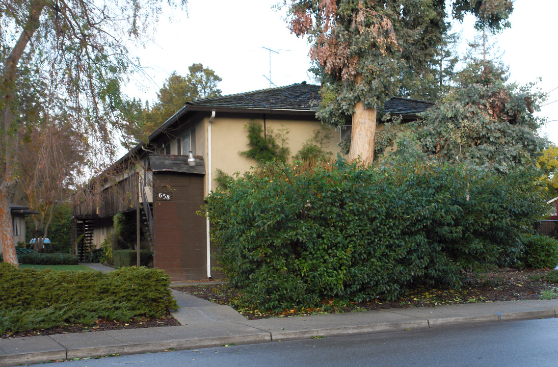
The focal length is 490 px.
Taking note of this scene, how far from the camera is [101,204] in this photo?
500 inches

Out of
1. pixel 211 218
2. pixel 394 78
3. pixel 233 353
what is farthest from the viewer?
pixel 394 78

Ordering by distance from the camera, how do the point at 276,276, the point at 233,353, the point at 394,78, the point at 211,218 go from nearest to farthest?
the point at 233,353 → the point at 276,276 → the point at 211,218 → the point at 394,78

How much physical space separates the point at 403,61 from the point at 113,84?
9.56 metres

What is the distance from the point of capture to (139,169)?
12.4 metres

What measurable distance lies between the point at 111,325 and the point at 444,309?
6669 mm

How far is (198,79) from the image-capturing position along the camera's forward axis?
143 feet

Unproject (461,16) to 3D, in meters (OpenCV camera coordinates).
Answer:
(6.38, -5.86, 17.14)

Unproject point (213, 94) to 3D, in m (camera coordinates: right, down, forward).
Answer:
(-5.74, -7.83, 43.12)

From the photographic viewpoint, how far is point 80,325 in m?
8.62

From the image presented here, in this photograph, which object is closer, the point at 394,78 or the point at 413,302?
the point at 413,302

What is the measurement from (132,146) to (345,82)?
295 inches

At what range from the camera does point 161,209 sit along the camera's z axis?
645 inches

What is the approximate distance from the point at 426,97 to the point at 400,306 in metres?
28.7

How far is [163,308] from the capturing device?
9.62m

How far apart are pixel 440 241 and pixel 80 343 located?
836 cm

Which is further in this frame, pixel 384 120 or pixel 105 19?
pixel 384 120

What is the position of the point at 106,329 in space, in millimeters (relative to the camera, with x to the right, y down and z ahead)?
(-2999, 2533, 8531)

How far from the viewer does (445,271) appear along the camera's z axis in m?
11.7

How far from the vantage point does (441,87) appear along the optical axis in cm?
3719

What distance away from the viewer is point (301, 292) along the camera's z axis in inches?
395

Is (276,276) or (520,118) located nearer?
(276,276)

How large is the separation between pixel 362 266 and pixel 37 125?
298 inches
